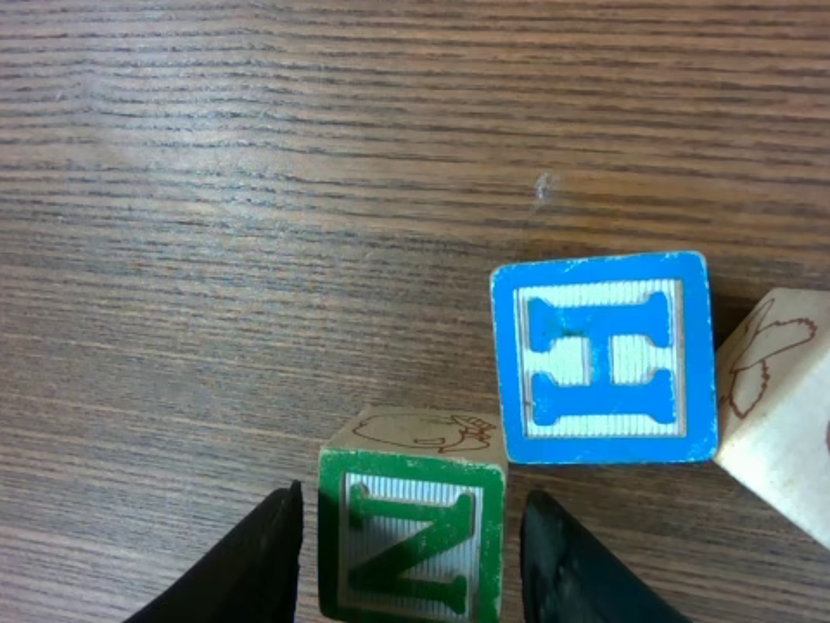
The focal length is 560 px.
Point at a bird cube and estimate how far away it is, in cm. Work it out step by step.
Location: (414, 459)
Edges: (320, 512), (502, 518)
Size in pixels = sqrt((502 - 320)**2 + (518 - 512)**2) = 182 px
True size ~ 2.9 cm
Depth = focal length * true size / size in pixels = 560 * 2.9 / 182 = 8.9 cm
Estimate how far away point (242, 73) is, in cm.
11.9
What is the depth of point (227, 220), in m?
0.122
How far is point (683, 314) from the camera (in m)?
0.078
